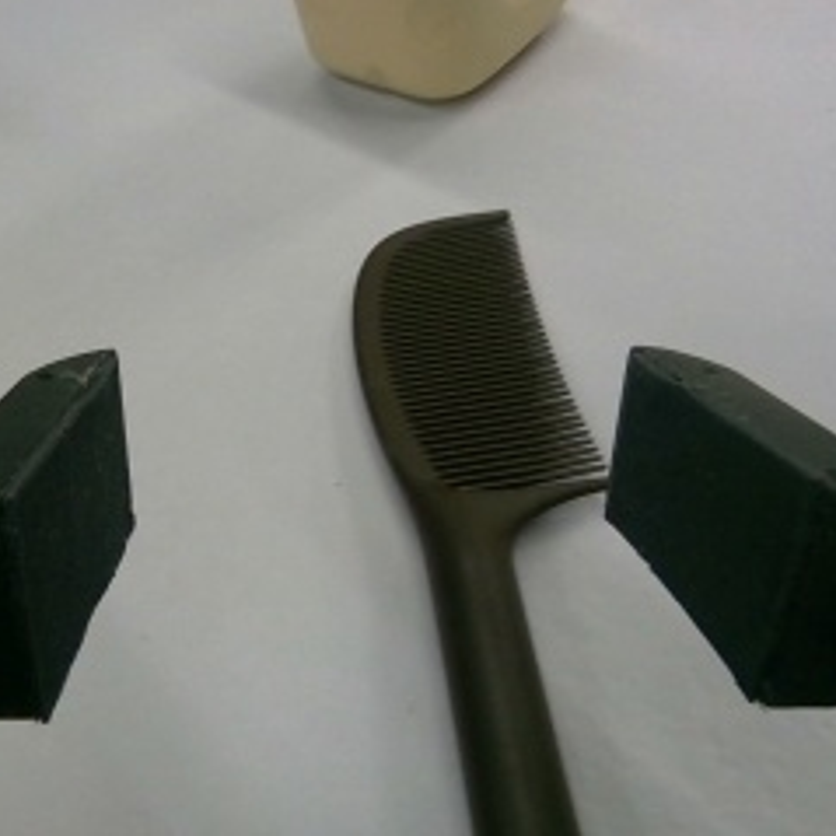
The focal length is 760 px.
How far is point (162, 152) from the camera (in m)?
0.30
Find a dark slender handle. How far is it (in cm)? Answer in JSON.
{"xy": [501, 708], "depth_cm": 14.9}
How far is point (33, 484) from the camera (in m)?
0.07
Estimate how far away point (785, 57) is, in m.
0.25
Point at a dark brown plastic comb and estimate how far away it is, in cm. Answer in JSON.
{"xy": [484, 438], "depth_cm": 18.4}
